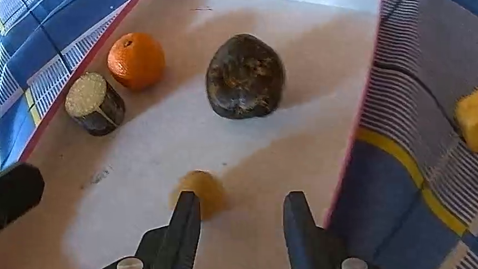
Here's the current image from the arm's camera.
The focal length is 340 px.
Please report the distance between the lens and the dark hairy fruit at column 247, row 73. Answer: 19.0 cm
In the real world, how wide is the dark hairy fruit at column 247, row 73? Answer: 4.6 cm
